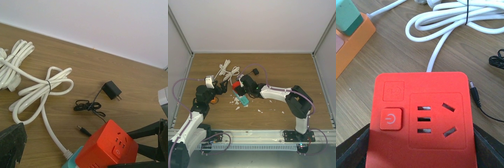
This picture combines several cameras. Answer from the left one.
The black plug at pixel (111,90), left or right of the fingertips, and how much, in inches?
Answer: 2.3 in to the right
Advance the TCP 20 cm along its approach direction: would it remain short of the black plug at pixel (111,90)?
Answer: yes
